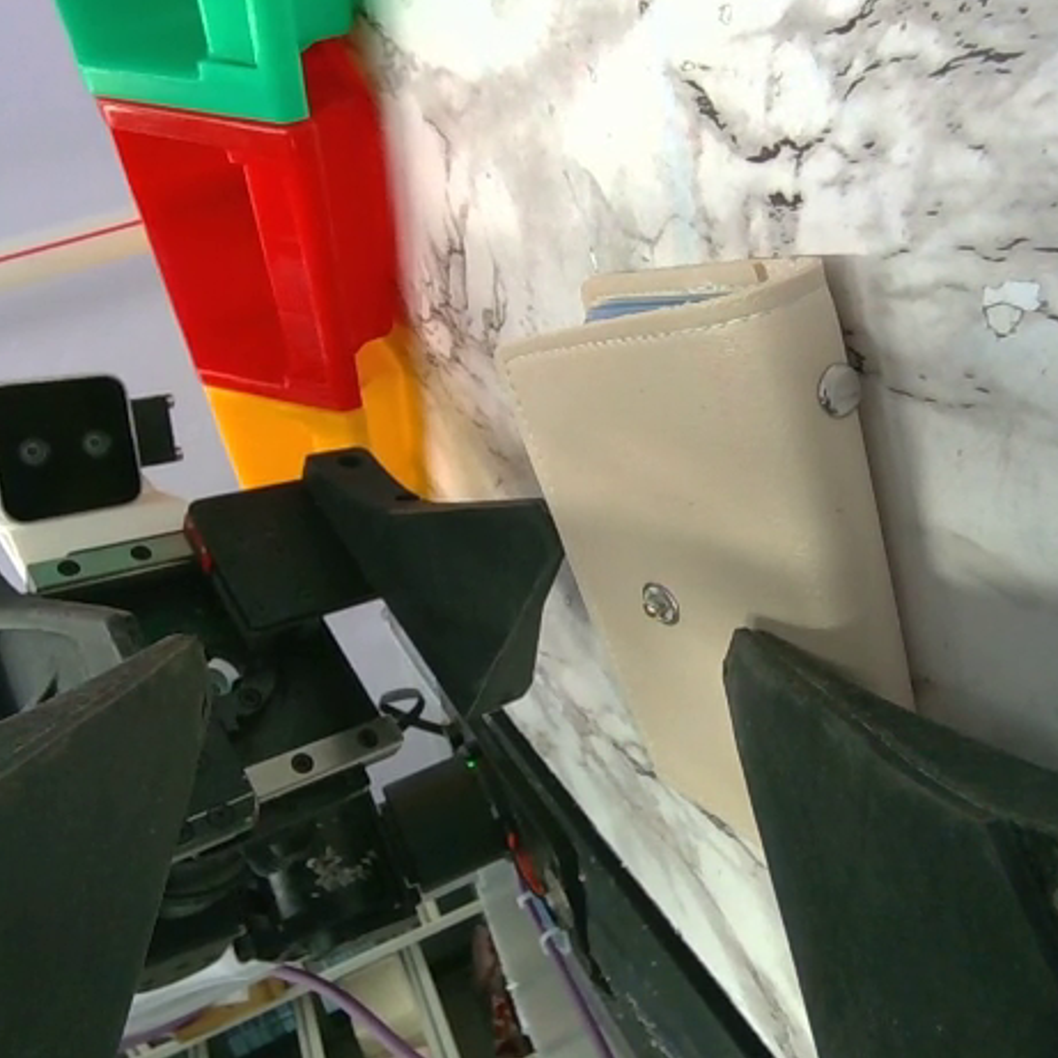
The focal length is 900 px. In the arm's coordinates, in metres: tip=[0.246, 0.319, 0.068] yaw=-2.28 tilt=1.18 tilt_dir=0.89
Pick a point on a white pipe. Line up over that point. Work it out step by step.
White pipe: pixel (95, 242)
Spot straight below the gripper: (664, 581)
Gap right in the picture ≈ -0.397 m
Gap up in the picture ≈ -0.147 m (measured parallel to the ground, though from here the point appears above the landing spot)
Picture right, in the arm's axes = (cos(yaw), sin(yaw)) = (cos(-2.28), sin(-2.28)) = (-0.651, -0.759)
Picture up, in the arm's axes = (-sin(yaw), cos(yaw)) = (0.759, -0.651)
Move = gap right × picture right + gap up × picture up = -0.397 × (-0.651, -0.759) + (-0.147) × (0.759, -0.651) = (0.147, 0.397) m
New position = tip + move = (0.246, 0.319) + (0.147, 0.397) = (0.393, 0.716) m
Length of the move = √(0.147² + 0.397²) = 0.423 m
Lined up before the move (within 0.02 m)? 0.423 ≥ 0.02, so no
